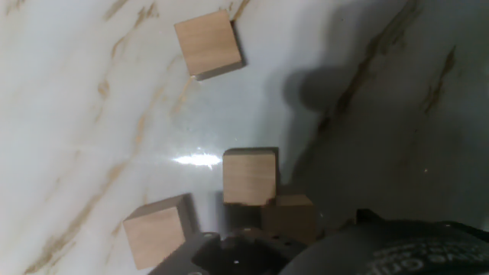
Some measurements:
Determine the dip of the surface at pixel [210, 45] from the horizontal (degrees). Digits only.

2

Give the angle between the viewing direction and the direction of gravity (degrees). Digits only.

3

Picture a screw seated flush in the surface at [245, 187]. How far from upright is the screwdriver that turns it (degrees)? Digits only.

4

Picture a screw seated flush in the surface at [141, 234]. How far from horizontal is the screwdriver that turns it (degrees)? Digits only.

87

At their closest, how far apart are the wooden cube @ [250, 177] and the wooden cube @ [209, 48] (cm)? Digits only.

4.4

